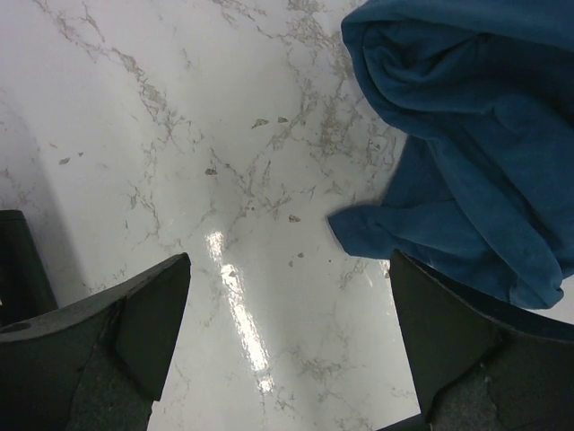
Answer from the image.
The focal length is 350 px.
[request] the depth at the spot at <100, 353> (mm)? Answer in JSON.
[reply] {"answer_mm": 80}
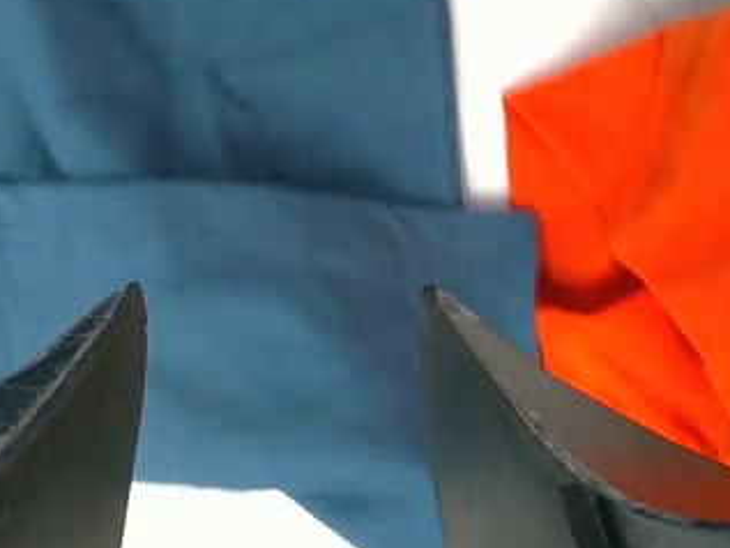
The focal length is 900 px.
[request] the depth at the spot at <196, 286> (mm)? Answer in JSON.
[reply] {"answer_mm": 266}
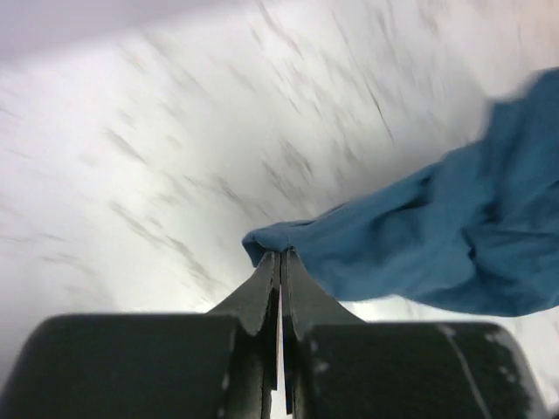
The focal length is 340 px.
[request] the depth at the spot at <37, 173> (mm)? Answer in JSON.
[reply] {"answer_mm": 434}
